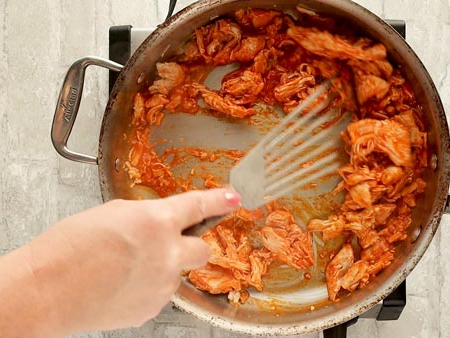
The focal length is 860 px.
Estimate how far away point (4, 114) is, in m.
0.863
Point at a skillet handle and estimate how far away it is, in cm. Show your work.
Pixel: (73, 106)
Edges: (61, 155), (87, 56)
Apparent size = sqrt((87 - 61)^2 + (155 - 56)^2) = 102 px
True size: about 8.7 cm
Depth = focal length * true size / apparent size = 860 * 8.7 / 102 = 73.4 cm
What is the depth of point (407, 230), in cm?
76.4
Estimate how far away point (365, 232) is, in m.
0.772
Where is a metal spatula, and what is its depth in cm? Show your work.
Pixel: (288, 155)
Edges: (186, 233), (348, 113)
Apparent size = sqrt((348 - 186)^2 + (233 - 113)^2) = 202 px
True size: about 18.1 cm
Depth = focal length * true size / apparent size = 860 * 18.1 / 202 = 77.1 cm
